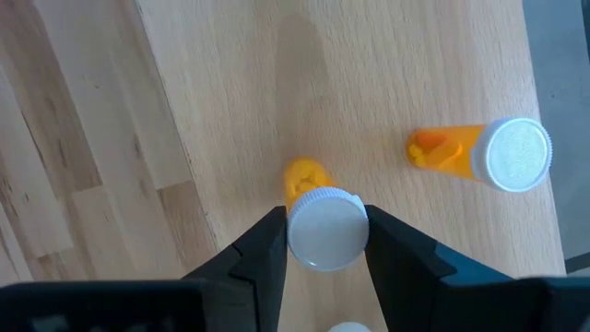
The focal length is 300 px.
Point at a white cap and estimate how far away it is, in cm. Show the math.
Location: (326, 218)
Edges: (328, 187), (328, 270)
Apparent span = 270 - 187 = 83 px
True span ~ 2.6 cm
Depth = focal length * true span / apparent span = 300 * 2.6 / 83 = 9.4 cm
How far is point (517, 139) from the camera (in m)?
0.102
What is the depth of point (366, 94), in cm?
15.8
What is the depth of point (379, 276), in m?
0.089
